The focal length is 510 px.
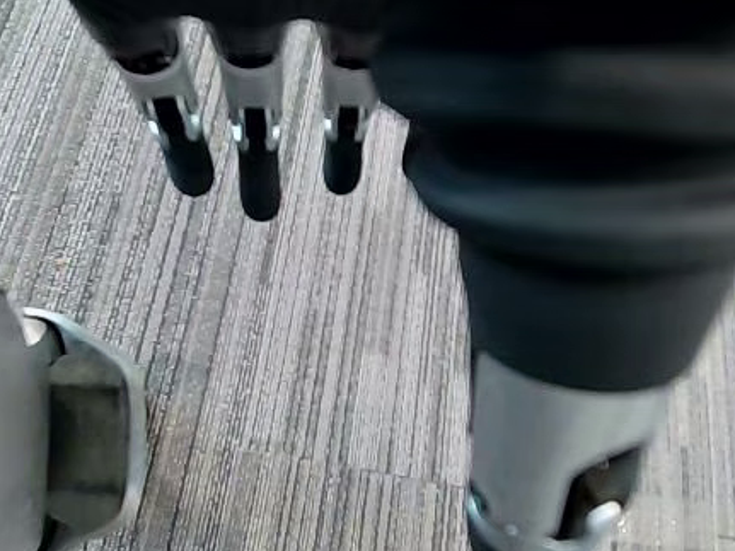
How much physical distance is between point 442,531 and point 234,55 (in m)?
0.465

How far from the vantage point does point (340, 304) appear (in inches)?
18.90

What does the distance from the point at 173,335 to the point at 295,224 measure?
153 millimetres

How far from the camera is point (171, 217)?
1.383 feet

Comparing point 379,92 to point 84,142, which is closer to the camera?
point 379,92

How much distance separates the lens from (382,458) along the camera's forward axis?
0.460 m

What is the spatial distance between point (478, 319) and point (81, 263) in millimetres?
390

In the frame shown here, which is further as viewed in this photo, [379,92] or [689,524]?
[689,524]

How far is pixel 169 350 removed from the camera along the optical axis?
39.2 centimetres

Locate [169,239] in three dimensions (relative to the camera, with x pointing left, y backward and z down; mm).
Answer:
(164, -416, -30)

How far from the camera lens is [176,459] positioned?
0.375 meters

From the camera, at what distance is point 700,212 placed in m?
0.052

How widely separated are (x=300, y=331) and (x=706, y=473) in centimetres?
56.4

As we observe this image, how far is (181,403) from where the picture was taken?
387mm

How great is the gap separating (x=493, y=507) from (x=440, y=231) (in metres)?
0.501

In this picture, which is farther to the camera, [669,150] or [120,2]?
[120,2]

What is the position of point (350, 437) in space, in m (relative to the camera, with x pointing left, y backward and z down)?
(0.015, -0.449, 0.143)

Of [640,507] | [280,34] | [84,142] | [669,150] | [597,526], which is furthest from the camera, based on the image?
[640,507]

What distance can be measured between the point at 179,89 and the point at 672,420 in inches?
28.53

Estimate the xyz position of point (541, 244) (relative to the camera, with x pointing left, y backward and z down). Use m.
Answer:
(-0.017, -0.054, -0.003)

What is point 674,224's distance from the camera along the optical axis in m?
0.052

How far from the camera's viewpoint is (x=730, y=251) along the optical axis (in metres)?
0.053

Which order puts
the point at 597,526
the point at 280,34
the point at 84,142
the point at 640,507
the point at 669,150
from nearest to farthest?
the point at 669,150
the point at 597,526
the point at 280,34
the point at 84,142
the point at 640,507
